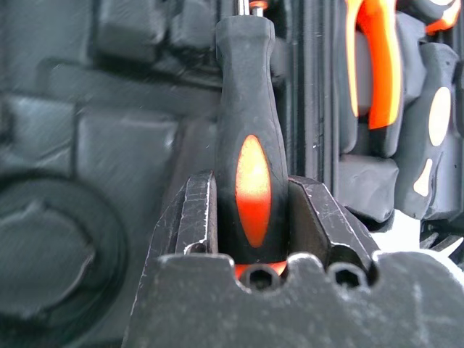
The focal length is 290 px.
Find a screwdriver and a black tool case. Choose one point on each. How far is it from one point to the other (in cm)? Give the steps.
Screwdriver: pixel (250, 172), depth ≈ 8.4 cm
Black tool case: pixel (110, 83), depth ≈ 10.3 cm
Gap in the image plane ≈ 5.9 cm
Depth gap = 10.3 - 8.4 = 1.9 cm
Total distance = sqrt(gap in the image plane^2 + depth gap^2) = sqrt(5.9^2 + 1.9^2) = 6.2 cm
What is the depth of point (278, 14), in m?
0.133
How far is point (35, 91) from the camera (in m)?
0.090
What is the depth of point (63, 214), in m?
0.092
